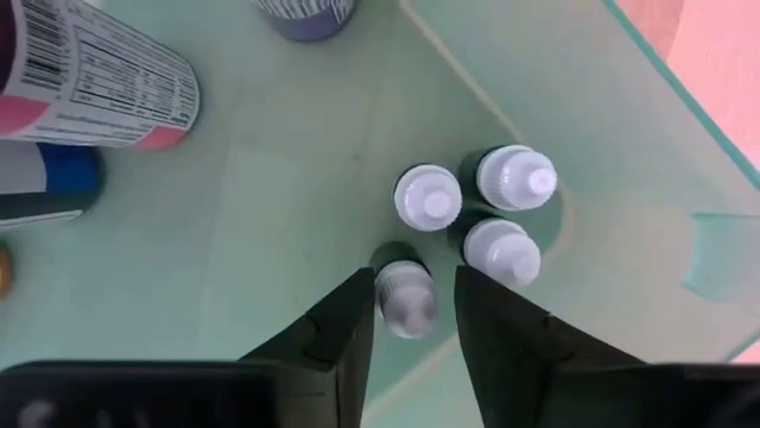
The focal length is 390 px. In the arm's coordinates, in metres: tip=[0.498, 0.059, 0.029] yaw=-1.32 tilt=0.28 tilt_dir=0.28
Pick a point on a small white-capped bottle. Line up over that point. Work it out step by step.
Small white-capped bottle: pixel (405, 295)
Where the gripper would land: (418, 285)
Offset right in the picture ≈ -0.004 m
Offset up in the picture ≈ 0.000 m
Picture right, in the arm's axes = (cos(yaw), sin(yaw)) = (cos(-1.32), sin(-1.32)) = (0.248, -0.969)
Picture up, in the arm's axes = (-sin(yaw), cos(yaw)) = (0.969, 0.248)
Move = offset right * picture right + offset up * picture up = -0.004 * (0.248, -0.969) + 0.000 * (0.969, 0.248) = (-0.001, 0.004) m
Goal = tip + move = (0.498, 0.059) + (-0.001, 0.004) = (0.497, 0.063) m
Distance to move = sqrt((-0.001)^2 + 0.004^2) = 0.004 m
Lined up before moving (within 0.02 m)? 0.004 < 0.02, so yes
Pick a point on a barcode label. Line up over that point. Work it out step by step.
Barcode label: pixel (45, 45)
Where the gripper would land: (418, 285)
Offset right in the picture ≈ -0.071 m
Offset up in the picture ≈ 0.053 m
Picture right, in the arm's axes = (cos(yaw), sin(yaw)) = (cos(-1.32), sin(-1.32)) = (0.248, -0.969)
Picture up, in the arm's axes = (-sin(yaw), cos(yaw)) = (0.969, 0.248)
Move = offset right * picture right + offset up * picture up = -0.071 * (0.248, -0.969) + 0.053 * (0.969, 0.248) = (0.034, 0.082) m
Goal = tip + move = (0.498, 0.059) + (0.034, 0.082) = (0.532, 0.141) m
Distance to move = sqrt(0.034^2 + 0.082^2) = 0.089 m
Lined up before moving (within 0.02 m)? 0.089 >= 0.02, so no
